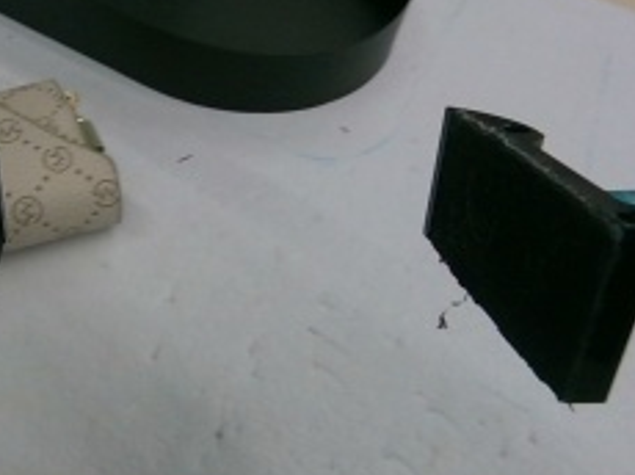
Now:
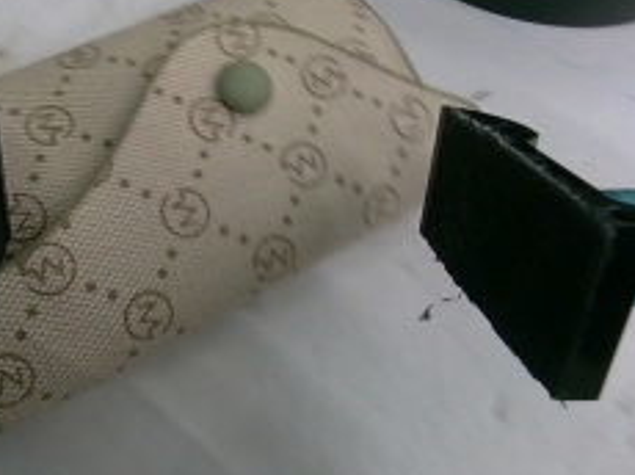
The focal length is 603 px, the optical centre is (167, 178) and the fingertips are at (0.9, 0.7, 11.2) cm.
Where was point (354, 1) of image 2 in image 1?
[58, 99]
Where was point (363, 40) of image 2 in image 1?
[52, 118]
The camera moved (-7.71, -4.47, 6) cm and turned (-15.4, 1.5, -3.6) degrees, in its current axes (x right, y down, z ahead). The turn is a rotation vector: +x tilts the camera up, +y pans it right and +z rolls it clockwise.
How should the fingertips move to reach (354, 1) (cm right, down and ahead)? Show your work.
Match in image 1: (58, 99)
Lens distortion: small
With the camera's turn undone = (58, 99) rotated by (15.4, -1.5, 3.6) degrees = (43, -85)
Disparity in x = 43 - 354 = -311 px
Pixels from centre = 43 - 167 = -124 px
Depth = (focal length × move right - pixels from centre × move ahead) / disparity = (603 × (-7.71) - (-124) × 6) / (-311) = (-4649.13 - (-744)) / (-311) = -3905.13 / (-311) = 12.6 cm
Right of the camera = (x - centre x) × depth / focal length = (354 - 167) × 12.6 / 603 = 3.9 cm
Down from the camera = (y - centre y) × depth / focal length = (1 - 178) × 12.6 / 603 = -3.7 cm
Offset = (right, down, depth) - fingertips = (3.9, -3.7, 12.6) - (0.9, 0.7, 11.2) = (3.0, -4.4, 1.4) cm
If I closed now, would that point be between the fingertips? no
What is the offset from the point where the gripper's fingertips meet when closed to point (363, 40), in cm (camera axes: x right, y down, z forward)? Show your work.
Match in image 1: (52, 118)
Lens distortion: small
With the camera's turn undone = (52, 118) rotated by (15.4, -1.5, 3.6) degrees = (37, -64)
Disparity in x = 37 - 363 = -326 px
Pixels from centre = 37 - 167 = -130 px
Depth = (focal length × move right - pixels from centre × move ahead) / disparity = (603 × (-7.71) - (-130) × 6) / (-326) = (-4649.13 - (-780)) / (-326) = -3869.13 / (-326) = 11.9 cm
Right of the camera = (x - centre x) × depth / focal length = (363 - 167) × 11.9 / 603 = 3.9 cm
Down from the camera = (y - centre y) × depth / focal length = (40 - 178) × 11.9 / 603 = -2.7 cm
Offset = (right, down, depth) - fingertips = (3.9, -2.7, 11.9) - (0.9, 0.7, 11.2) = (3.0, -3.4, 0.7) cm
If I closed now, would that point be between the fingertips? no
